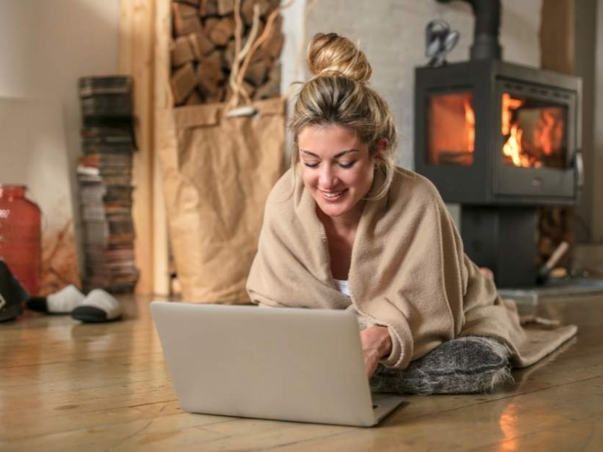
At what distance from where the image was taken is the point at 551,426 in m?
1.40

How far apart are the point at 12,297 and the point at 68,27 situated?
1.21m

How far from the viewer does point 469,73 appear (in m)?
3.37

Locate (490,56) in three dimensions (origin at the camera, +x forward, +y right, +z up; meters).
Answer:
(3.54, 0.77, 0.69)

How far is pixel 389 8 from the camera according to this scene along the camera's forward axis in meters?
3.57

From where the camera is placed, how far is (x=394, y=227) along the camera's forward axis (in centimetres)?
166

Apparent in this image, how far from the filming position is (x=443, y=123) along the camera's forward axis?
11.5ft

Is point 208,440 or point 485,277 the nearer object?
point 208,440

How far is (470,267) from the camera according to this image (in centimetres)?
192

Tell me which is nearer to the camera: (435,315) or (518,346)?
(435,315)

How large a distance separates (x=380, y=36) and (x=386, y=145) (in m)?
2.03

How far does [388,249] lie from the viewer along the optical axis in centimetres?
165

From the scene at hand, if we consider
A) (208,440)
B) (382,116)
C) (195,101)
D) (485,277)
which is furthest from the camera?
(195,101)

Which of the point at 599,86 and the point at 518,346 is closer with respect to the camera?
the point at 518,346

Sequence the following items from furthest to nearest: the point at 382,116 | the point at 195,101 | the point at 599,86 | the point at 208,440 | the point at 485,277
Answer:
the point at 599,86 → the point at 195,101 → the point at 485,277 → the point at 382,116 → the point at 208,440

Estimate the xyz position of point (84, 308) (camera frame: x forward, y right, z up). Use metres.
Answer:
(2.58, -0.64, -0.24)

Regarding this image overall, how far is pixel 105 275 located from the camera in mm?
3321

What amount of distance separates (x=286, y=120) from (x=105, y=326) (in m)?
1.06

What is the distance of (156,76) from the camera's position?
3.31 meters

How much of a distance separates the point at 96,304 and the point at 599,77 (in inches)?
134

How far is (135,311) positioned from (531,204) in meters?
1.70

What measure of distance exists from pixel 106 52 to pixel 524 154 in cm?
174

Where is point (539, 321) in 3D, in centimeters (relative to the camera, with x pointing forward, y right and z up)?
(255, 70, -28)
